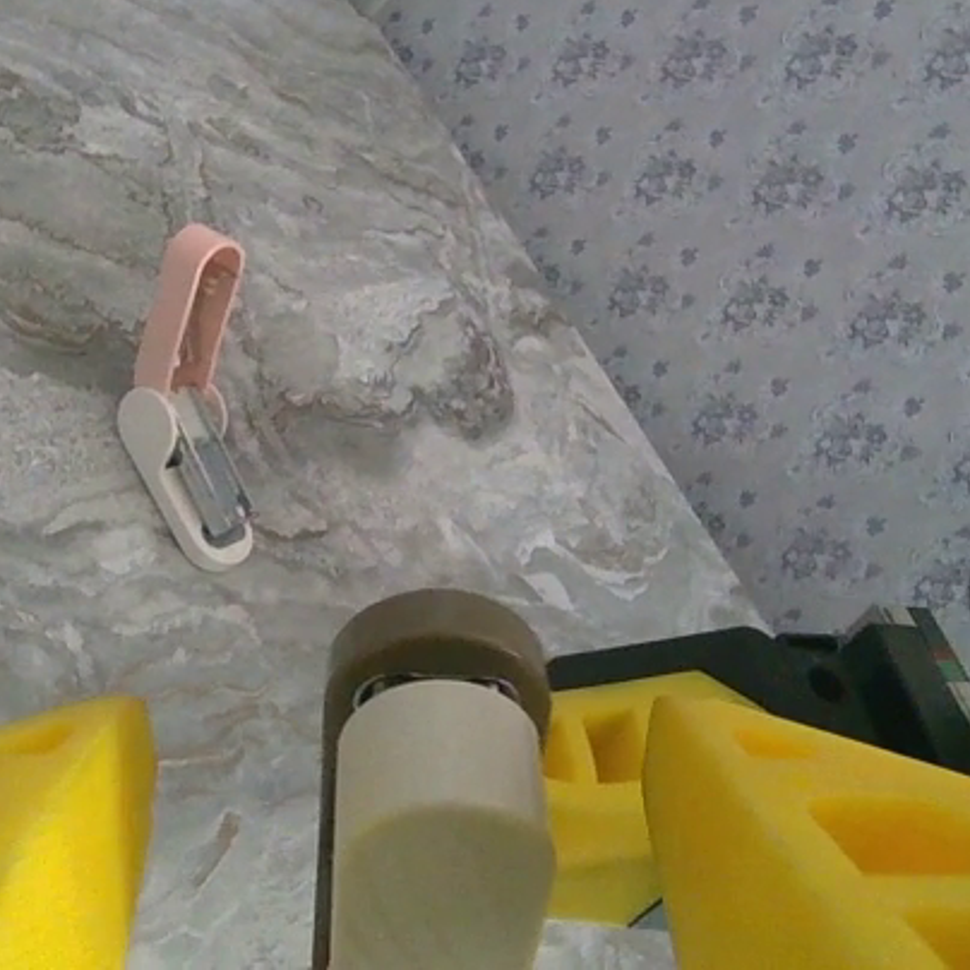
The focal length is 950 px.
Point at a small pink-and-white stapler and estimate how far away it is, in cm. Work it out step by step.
Position in the image: (174, 406)
Opposite edges: (178, 234), (187, 558)
Size in the image = √((187 - 178)² + (558 - 234)²) = 324 px
Real size ≈ 10.5 cm
Depth = focal length · real size / size in the image = 950 · 10.5 / 324 = 30.8 cm
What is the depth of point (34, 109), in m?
0.385
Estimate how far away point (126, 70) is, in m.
0.449
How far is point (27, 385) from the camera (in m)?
0.305
